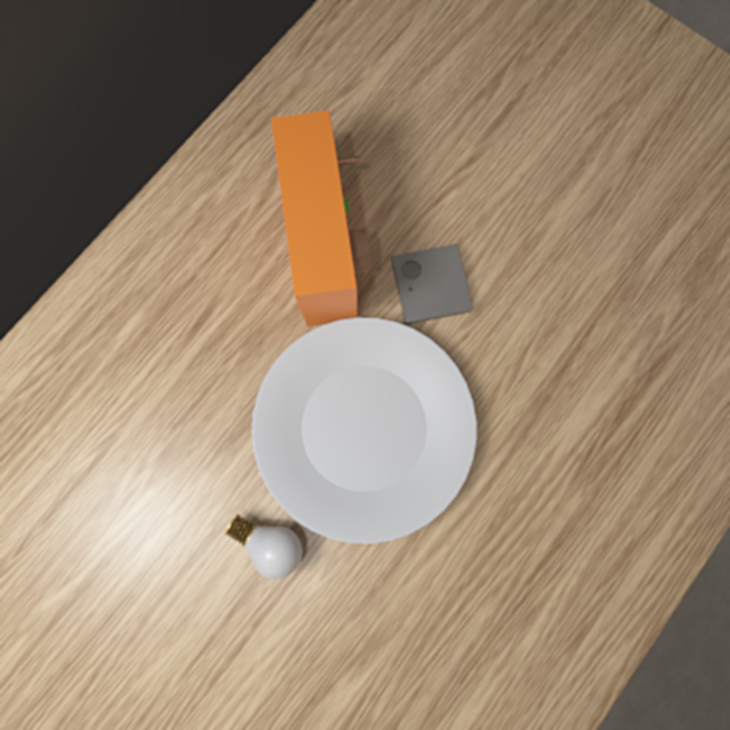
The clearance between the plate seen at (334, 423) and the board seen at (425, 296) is 1.4 centimeters.
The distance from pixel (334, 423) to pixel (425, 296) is 17.9 centimeters.
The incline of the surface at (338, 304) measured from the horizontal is 90 deg.
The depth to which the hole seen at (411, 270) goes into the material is 0.7 centimeters.
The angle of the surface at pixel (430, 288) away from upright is 90 deg.
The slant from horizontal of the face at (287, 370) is 23 deg.
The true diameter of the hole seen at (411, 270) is 2.4 centimeters.
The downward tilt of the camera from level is 80 deg.
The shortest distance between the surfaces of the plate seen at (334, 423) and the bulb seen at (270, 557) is 1.1 centimeters.
